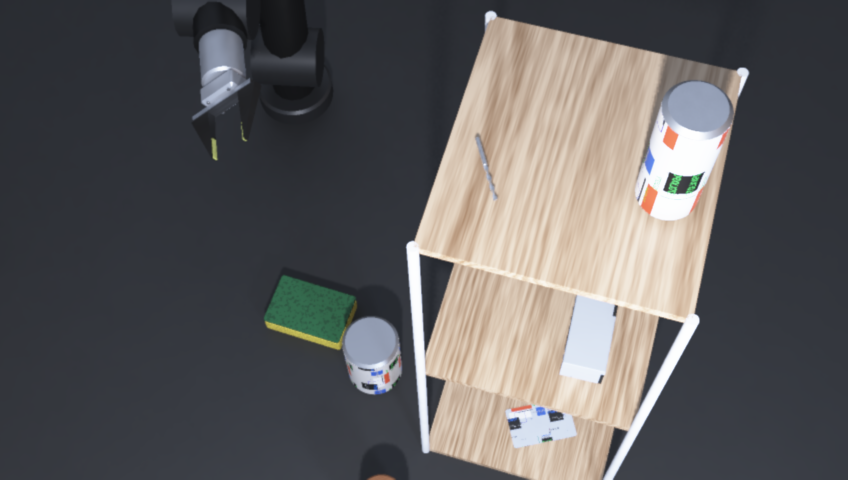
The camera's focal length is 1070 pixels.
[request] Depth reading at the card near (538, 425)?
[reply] 1.44 m
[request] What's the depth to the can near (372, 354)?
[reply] 1.38 m
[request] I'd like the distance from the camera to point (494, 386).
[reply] 1.15 m
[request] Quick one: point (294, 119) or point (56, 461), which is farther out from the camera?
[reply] Point (294, 119)
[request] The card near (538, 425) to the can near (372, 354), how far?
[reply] 0.25 m
